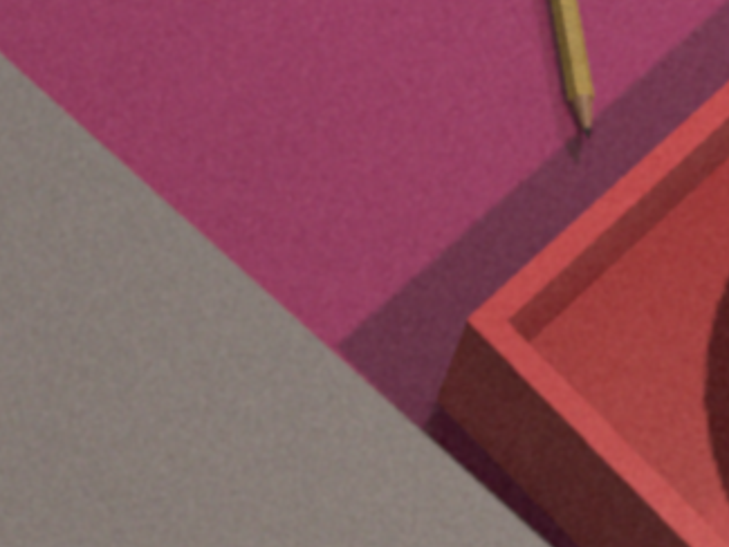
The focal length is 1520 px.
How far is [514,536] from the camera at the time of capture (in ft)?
0.789

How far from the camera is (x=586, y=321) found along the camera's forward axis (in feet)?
1.394

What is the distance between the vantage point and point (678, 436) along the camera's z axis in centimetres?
41.5

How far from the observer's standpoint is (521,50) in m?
0.454

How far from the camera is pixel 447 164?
0.441m

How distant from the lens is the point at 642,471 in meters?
0.338

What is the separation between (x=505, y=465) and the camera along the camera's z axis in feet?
1.340

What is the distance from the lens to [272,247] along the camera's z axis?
430mm
